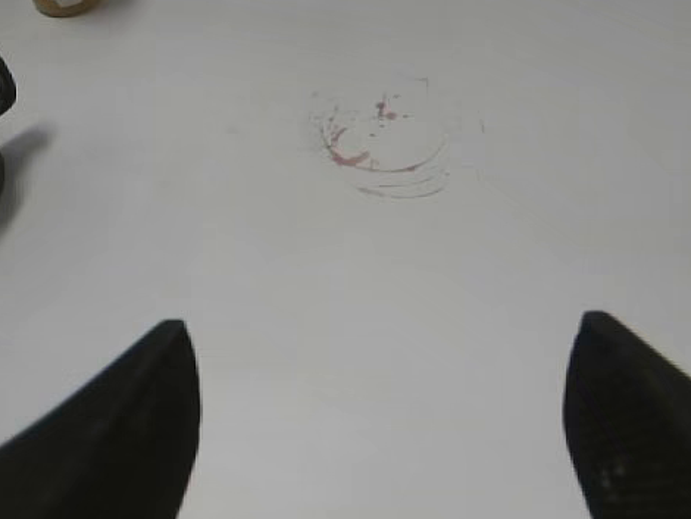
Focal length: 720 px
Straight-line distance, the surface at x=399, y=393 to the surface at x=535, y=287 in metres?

Approximately 0.095 meters.

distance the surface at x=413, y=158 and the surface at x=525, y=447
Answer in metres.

Approximately 0.188 meters.

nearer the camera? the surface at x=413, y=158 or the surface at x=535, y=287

The surface at x=535, y=287.

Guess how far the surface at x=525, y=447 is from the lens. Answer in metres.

Approximately 0.329 meters.

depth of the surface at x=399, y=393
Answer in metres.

Approximately 0.348 meters.

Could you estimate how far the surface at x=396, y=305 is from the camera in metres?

Approximately 0.376 meters.

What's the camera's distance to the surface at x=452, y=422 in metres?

Approximately 0.337 meters.

